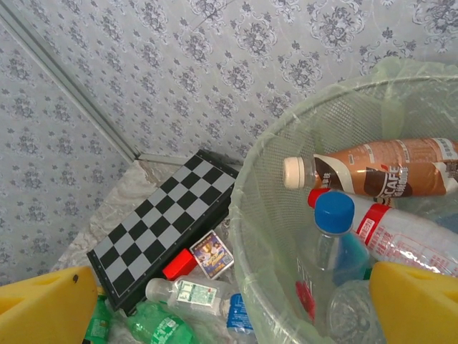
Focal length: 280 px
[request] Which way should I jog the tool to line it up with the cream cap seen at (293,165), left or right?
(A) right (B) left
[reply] A
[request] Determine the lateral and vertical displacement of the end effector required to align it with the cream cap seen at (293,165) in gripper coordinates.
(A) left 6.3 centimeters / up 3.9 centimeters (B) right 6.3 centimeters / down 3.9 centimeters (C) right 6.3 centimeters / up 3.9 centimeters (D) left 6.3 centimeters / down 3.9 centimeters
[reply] B
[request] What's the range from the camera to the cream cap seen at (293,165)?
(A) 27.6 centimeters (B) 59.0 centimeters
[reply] A
